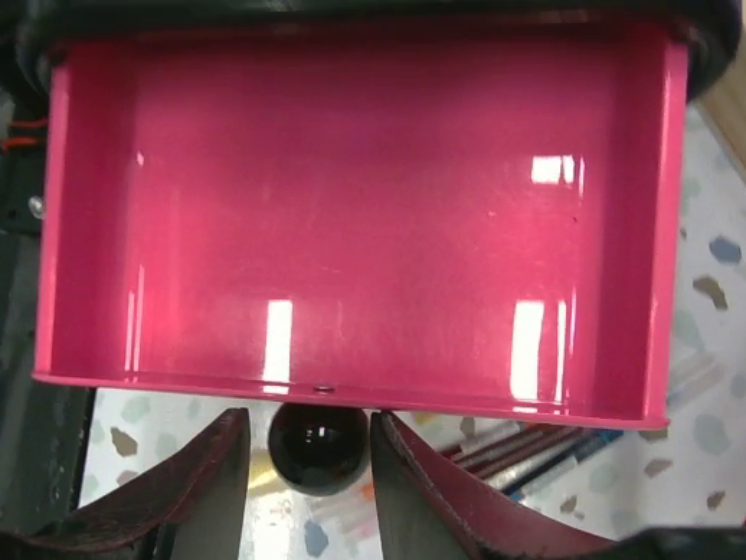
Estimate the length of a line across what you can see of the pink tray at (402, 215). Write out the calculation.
Actual size ≈ 17.4 cm
Edges: (48, 187), (676, 228)
Size in pixels = √((676 - 48)² + (228 - 187)²) = 629 px
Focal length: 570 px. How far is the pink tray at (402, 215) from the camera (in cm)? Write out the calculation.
Depth = focal length × actual size / size in pixels = 570 × 17.4 / 629 = 15.8 cm
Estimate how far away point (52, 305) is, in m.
0.168
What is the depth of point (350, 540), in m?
0.291
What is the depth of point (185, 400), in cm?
31.9
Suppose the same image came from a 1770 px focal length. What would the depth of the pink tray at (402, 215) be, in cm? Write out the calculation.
Depth = focal length × actual size / size in pixels = 1770 × 17.4 / 629 = 49.0 cm
